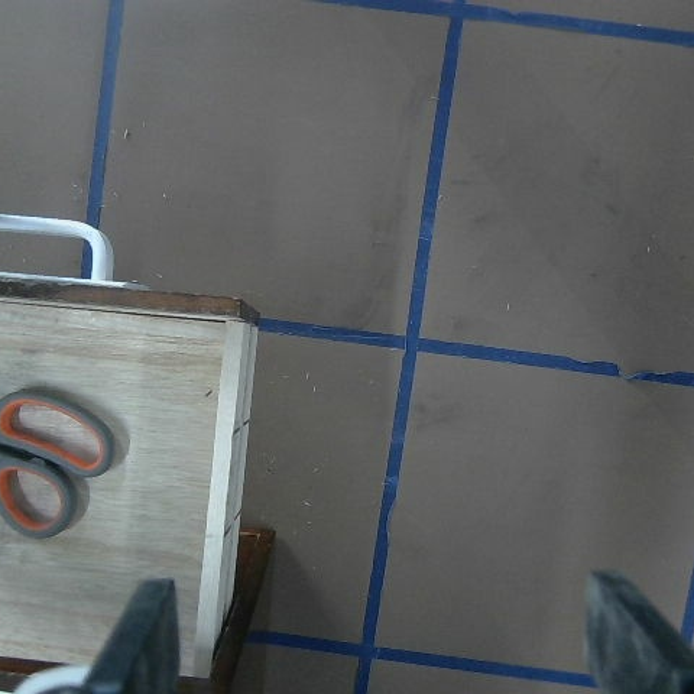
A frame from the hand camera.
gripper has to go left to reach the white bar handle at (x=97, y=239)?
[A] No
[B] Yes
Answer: B
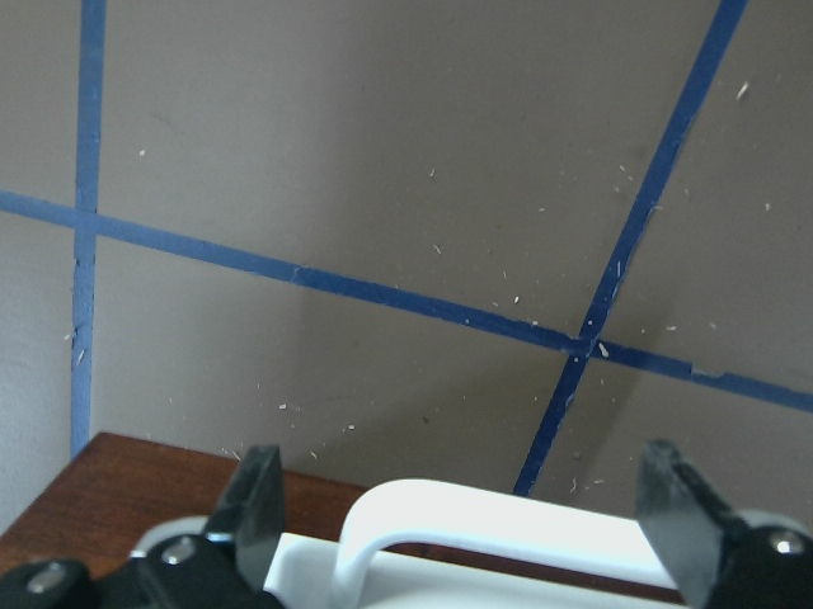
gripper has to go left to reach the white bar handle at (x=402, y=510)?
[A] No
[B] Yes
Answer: B
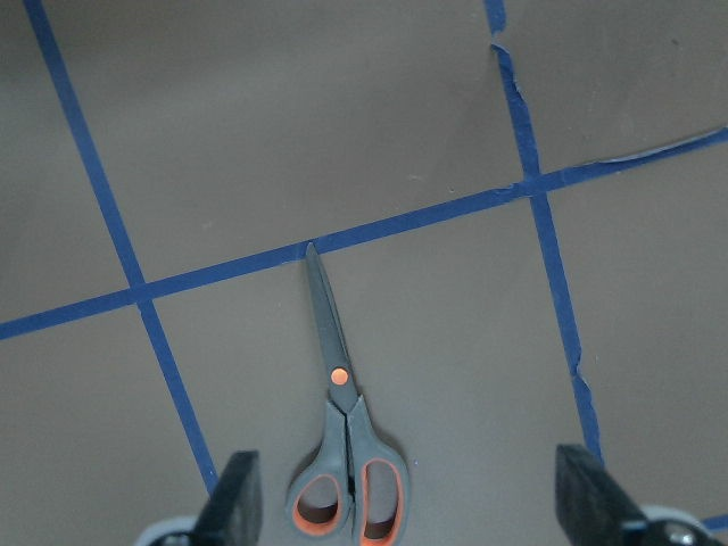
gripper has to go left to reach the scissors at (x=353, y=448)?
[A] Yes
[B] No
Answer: A
